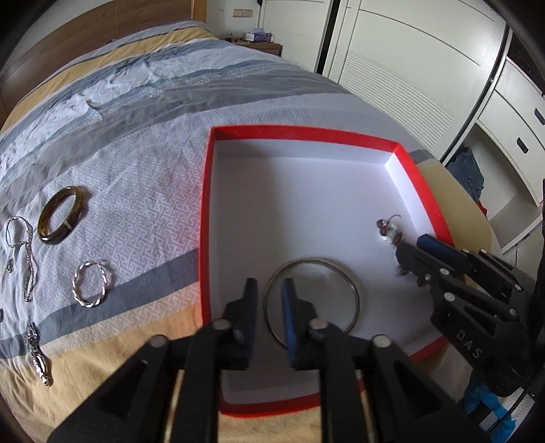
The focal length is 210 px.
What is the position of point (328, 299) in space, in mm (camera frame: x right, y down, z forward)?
(42, 50, 140)

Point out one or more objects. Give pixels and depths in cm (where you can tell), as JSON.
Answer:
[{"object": "thin silver bangle", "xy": [313, 260]}, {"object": "silver chain", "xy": [27, 259]}, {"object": "twisted silver hoop", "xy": [90, 285]}, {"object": "brown bangle", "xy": [61, 220]}, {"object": "red-rimmed box", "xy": [205, 204], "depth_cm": 13.1}]

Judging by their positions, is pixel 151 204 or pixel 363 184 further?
pixel 363 184

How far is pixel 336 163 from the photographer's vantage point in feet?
0.684

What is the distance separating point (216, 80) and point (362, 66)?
95.8cm

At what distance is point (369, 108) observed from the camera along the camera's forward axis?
32.4 cm

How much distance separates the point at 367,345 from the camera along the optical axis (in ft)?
0.210

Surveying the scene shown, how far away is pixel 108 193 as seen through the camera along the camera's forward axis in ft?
0.519

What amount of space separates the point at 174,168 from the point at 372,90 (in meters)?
1.131

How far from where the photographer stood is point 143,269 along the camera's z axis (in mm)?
132

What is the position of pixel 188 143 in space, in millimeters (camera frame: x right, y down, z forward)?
(-87, -92, 199)

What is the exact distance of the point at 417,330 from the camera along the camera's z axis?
129 mm

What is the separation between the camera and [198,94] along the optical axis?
271 mm

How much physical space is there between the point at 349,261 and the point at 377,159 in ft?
0.447

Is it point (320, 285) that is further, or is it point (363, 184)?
point (363, 184)

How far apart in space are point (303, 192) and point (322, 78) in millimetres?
389

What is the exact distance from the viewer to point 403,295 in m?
0.145

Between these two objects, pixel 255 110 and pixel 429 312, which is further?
pixel 255 110
